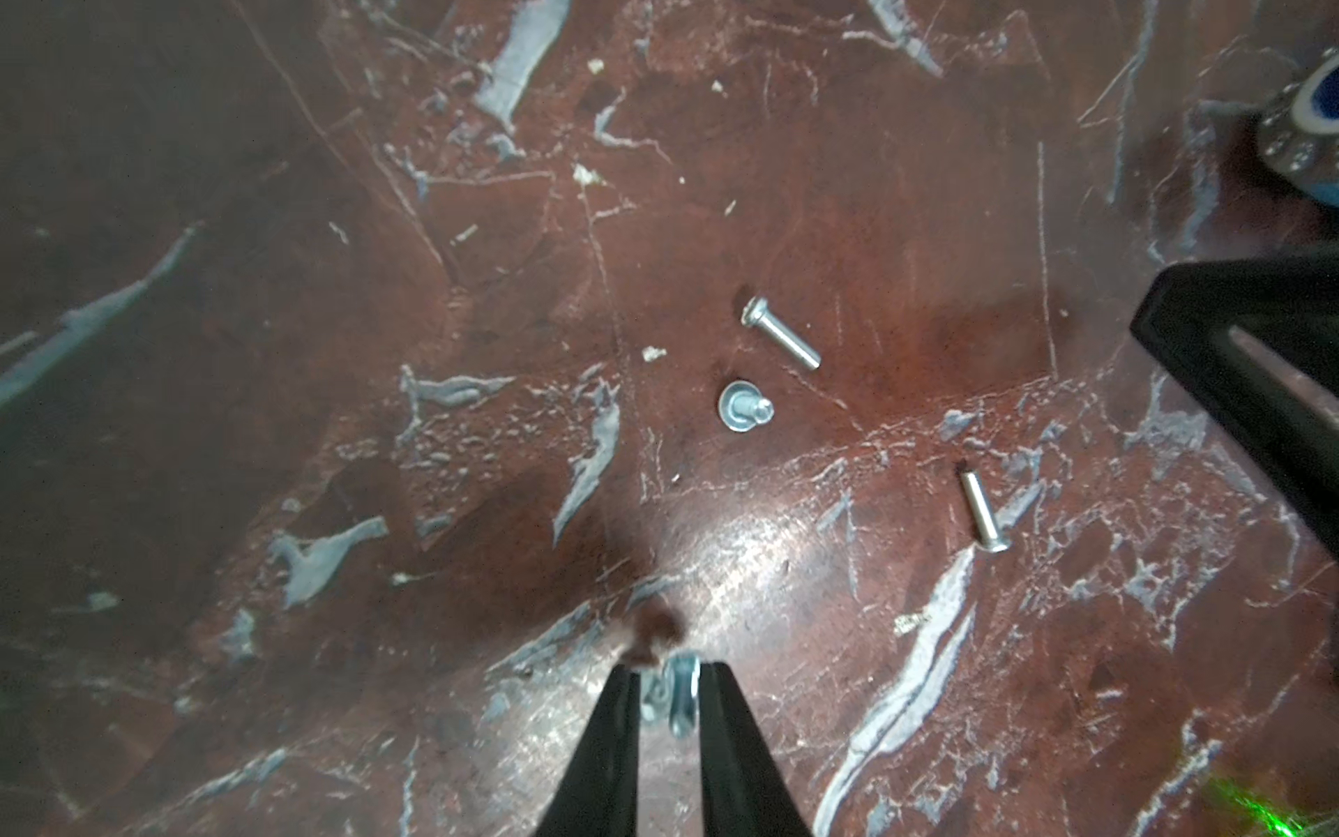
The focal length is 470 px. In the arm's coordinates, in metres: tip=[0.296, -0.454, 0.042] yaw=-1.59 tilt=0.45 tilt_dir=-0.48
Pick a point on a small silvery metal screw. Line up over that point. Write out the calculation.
Small silvery metal screw: at (681, 695)
Spot straight below the gripper: (648, 624)
Offset right in the image ≈ 0.008 m
Offset up in the image ≈ -0.019 m
Image right, in the arm's axes = (cos(yaw), sin(yaw)) = (cos(-1.59), sin(-1.59)) = (-0.019, -1.000)
Image up, in the arm's axes = (-sin(yaw), cos(yaw)) = (1.000, -0.019)
Move = offset right × image right + offset up × image up = 0.008 × (-0.019, -1.000) + (-0.019) × (1.000, -0.019) = (-0.019, -0.008) m
Target = tip + move = (0.296, -0.454) + (-0.019, -0.008) = (0.277, -0.462) m
Distance to move = √((-0.019)² + (-0.008)²) = 0.021 m
Lined up to begin with (within 0.02 m)? 0.021 ≥ 0.02, so no
